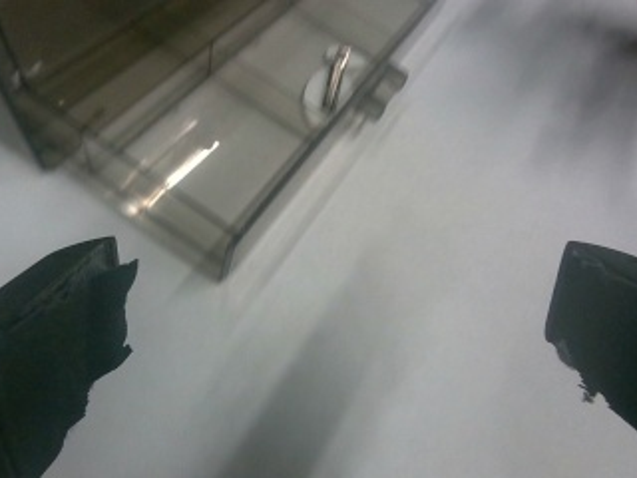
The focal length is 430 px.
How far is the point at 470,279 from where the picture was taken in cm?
18.5

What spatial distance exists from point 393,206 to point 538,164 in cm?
9.1

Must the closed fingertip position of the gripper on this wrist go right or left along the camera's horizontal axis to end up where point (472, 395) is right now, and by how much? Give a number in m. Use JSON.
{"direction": "right", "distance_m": 0.053}

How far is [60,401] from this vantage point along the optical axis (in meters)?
0.065

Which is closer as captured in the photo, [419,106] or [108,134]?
[108,134]

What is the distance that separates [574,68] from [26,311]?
320 millimetres

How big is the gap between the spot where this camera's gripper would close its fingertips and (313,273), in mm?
55

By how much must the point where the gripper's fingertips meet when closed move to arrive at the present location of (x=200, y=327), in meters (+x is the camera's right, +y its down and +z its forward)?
(-0.044, 0.023, 0.034)

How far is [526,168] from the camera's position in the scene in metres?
0.225

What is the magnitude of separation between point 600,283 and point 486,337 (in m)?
0.103

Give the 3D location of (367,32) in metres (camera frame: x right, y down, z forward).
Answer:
(0.027, -0.116, 0.245)

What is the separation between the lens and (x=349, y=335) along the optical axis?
0.160 metres

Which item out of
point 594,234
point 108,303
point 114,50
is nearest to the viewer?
point 108,303

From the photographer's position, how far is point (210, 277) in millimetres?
156

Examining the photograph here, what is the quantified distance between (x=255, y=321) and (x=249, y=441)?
0.039 m

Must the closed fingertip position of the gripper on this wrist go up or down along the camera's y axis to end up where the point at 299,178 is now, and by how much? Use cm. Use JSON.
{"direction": "up", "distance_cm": 3.4}

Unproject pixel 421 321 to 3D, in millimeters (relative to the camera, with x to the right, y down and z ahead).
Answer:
(39, 32, 170)

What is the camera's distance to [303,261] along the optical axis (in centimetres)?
16.9

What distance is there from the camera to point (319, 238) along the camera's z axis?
6.93 inches

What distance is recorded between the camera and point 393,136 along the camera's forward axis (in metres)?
0.213

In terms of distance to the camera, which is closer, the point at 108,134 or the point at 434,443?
the point at 434,443

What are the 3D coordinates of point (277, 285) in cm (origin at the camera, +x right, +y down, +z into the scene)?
(-1.5, 1.8, 16.2)

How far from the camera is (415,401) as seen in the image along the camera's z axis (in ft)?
0.508

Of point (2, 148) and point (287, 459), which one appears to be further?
point (2, 148)

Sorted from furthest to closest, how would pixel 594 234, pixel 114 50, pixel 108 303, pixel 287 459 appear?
1. pixel 594 234
2. pixel 114 50
3. pixel 287 459
4. pixel 108 303

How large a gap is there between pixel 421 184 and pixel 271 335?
0.330 ft

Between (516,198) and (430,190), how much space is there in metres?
0.045
